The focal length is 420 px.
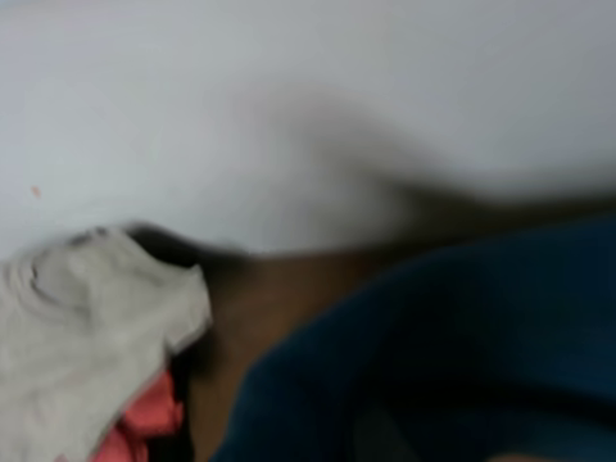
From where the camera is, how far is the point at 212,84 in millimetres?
334

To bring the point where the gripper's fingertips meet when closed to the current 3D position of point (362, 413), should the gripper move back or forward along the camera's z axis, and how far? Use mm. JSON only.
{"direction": "back", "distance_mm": 23}

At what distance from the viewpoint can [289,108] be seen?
0.355 metres

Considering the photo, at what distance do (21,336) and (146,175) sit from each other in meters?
0.180

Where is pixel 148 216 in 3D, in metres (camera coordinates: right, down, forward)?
(-0.180, -0.017, 0.473)

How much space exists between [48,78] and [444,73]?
0.313 metres

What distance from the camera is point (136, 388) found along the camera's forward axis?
0.333 m

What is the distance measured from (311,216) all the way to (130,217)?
0.673ft

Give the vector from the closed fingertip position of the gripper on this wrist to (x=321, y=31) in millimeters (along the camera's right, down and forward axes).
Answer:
(9, -178, 205)

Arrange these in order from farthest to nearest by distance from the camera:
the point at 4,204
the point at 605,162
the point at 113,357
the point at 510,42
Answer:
the point at 4,204, the point at 605,162, the point at 113,357, the point at 510,42

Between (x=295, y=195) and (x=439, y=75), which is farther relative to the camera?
(x=295, y=195)

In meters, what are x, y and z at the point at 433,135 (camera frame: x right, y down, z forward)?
(0.115, -0.088, 0.382)

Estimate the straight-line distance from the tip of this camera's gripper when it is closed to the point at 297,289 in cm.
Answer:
43.1

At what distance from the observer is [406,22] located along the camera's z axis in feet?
0.968

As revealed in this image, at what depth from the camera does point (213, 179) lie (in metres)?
0.424

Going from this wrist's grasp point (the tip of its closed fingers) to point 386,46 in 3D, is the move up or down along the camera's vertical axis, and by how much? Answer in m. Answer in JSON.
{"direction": "up", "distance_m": 0.172}

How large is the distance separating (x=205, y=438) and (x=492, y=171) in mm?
409

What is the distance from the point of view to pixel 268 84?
335 millimetres

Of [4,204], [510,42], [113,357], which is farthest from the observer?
[4,204]

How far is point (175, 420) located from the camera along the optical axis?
0.374m

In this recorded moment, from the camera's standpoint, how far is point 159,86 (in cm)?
33.5

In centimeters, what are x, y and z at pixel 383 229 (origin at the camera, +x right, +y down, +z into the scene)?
(9.1, -0.2, 50.4)

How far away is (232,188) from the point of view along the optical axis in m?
0.436

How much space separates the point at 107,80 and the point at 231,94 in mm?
97

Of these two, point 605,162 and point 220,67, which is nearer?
point 220,67

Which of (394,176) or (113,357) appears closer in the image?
(113,357)

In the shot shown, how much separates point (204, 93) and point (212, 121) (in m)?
0.029
